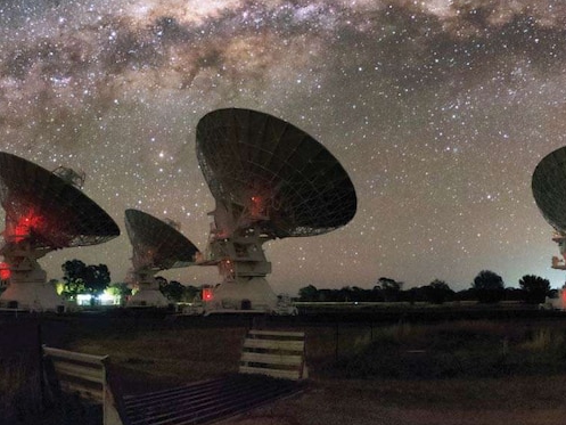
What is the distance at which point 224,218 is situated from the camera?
172 feet

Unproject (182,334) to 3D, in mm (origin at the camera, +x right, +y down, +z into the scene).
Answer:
(-4626, 5613, 30257)

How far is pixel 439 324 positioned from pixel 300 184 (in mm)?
15076

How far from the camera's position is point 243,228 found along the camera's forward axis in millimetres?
52179

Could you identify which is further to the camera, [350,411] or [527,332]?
[527,332]

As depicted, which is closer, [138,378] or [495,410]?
[495,410]

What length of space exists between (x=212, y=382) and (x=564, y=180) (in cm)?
5352

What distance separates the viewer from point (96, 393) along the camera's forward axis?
9.42m

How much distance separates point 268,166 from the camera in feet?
154

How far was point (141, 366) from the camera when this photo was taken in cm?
1793

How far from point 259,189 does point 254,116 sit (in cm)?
642

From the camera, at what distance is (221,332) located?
3109cm

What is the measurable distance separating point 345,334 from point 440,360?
34.4 feet

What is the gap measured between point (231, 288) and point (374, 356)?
116 feet

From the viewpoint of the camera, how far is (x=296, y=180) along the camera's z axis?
4650cm

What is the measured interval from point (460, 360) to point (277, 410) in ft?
29.7

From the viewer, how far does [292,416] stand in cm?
1046

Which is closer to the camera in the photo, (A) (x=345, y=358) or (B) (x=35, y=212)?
(A) (x=345, y=358)

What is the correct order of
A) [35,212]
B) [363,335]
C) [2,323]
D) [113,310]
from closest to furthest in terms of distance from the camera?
[363,335] → [2,323] → [35,212] → [113,310]

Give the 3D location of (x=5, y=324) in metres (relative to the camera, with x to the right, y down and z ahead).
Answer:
(-15.54, 6.24, 36.27)

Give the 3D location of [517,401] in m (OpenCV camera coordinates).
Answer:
(4.25, 3.44, 12.22)

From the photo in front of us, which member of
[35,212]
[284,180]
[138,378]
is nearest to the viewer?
[138,378]

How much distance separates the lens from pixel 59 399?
1030 centimetres
